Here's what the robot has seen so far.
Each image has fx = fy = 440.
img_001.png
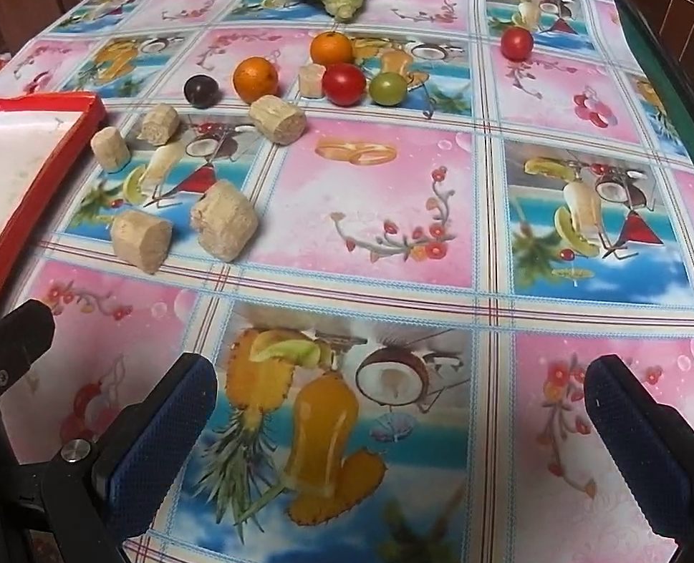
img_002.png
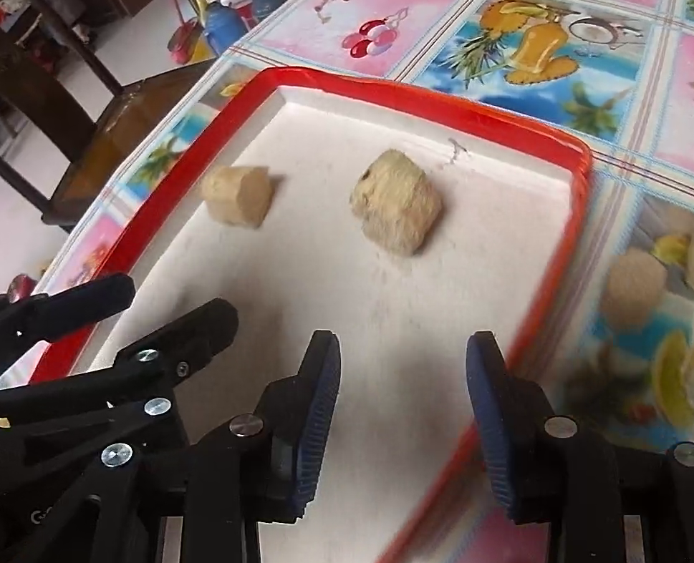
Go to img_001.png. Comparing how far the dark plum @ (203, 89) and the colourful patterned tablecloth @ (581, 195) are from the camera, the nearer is the colourful patterned tablecloth.
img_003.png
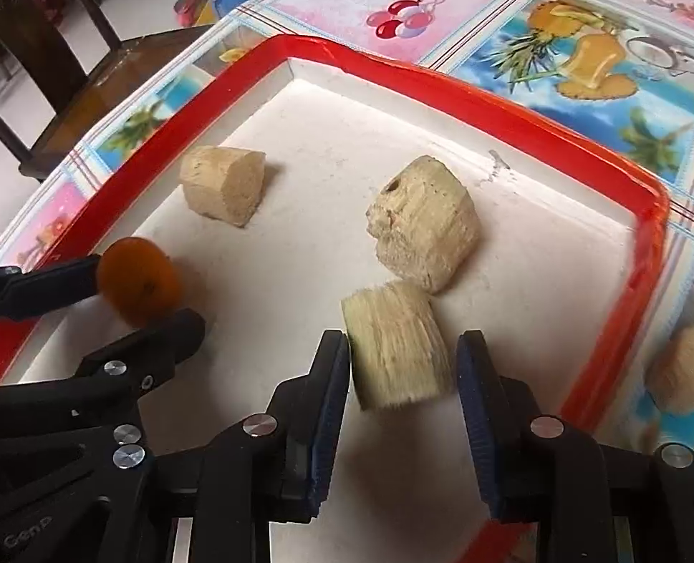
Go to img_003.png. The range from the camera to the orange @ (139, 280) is 6 inches.
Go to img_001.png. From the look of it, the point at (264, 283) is 9 inches from the camera.
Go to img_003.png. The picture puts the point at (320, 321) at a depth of 6 inches.
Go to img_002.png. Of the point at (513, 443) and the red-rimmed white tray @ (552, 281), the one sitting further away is the red-rimmed white tray @ (552, 281).
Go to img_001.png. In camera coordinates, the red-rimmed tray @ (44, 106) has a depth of 12 inches.
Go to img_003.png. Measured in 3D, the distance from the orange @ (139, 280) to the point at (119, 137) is 5 inches.
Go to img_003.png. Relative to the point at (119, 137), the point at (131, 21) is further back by 71 inches.
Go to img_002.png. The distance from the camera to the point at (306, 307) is 8 inches.
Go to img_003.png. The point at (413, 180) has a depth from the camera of 5 inches.
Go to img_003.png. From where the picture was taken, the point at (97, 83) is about 31 inches away.
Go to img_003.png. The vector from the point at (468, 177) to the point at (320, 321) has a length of 3 inches.
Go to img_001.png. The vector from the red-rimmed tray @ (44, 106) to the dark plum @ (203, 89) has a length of 7 inches.
